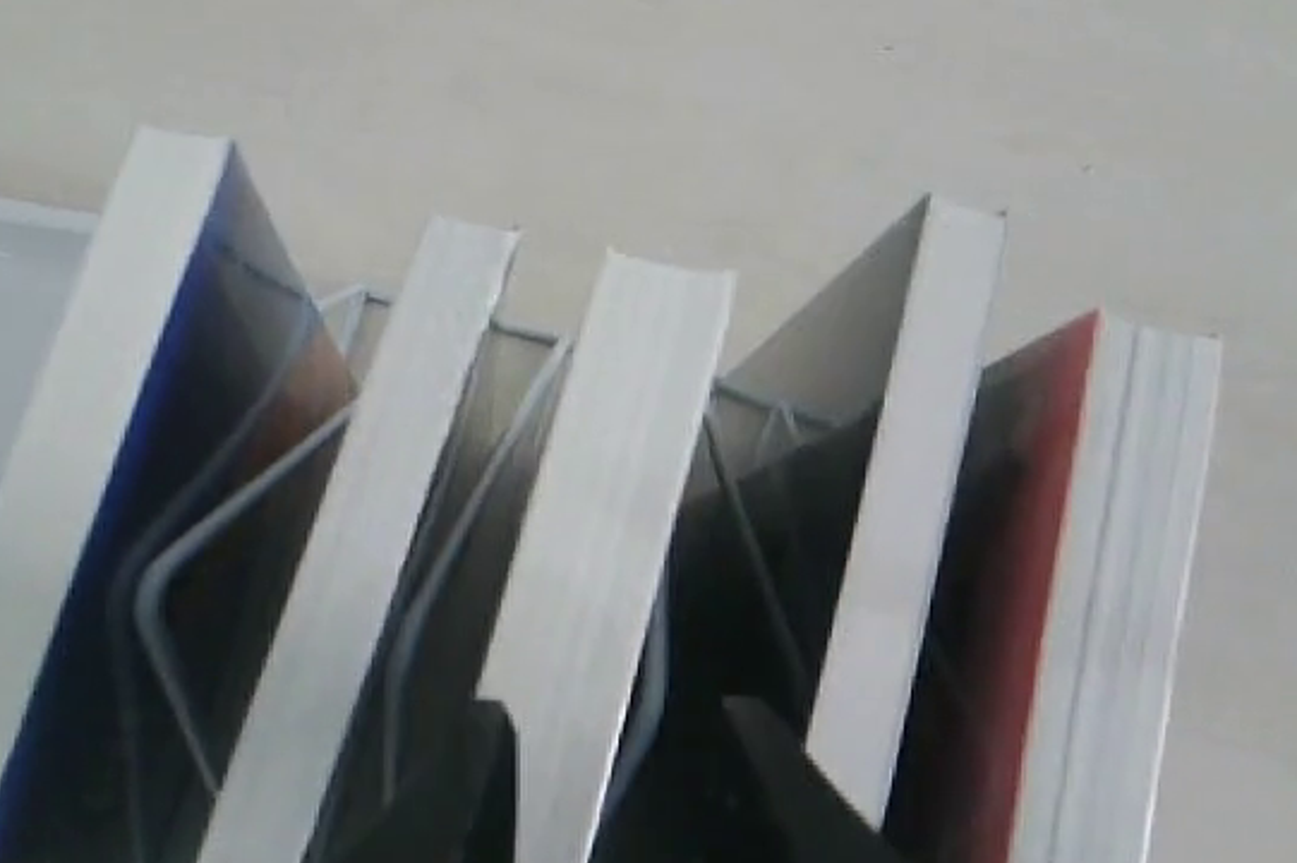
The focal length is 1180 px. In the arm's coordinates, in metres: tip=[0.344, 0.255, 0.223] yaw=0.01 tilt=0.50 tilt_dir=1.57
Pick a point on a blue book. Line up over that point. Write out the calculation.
Blue book: pixel (75, 550)
Where the gripper would land: (614, 773)
Offset right in the picture ~ -0.065 m
Offset up in the picture ~ 0.025 m
Picture right, in the arm's axes = (cos(yaw), sin(yaw)) = (cos(0.01), sin(0.01)) = (1.000, 0.010)
Picture up, in the arm's axes = (-sin(yaw), cos(yaw)) = (-0.010, 1.000)
Move = offset right * picture right + offset up * picture up = -0.065 * (1.000, 0.010) + 0.025 * (-0.010, 1.000) = (-0.065, 0.024) m
New position = tip + move = (0.344, 0.255) + (-0.065, 0.024) = (0.279, 0.279) m
Distance to move = sqrt((-0.065)**2 + 0.024**2) = 0.069 m
Already lined up (within 0.02 m)? 0.069 >= 0.02, so no
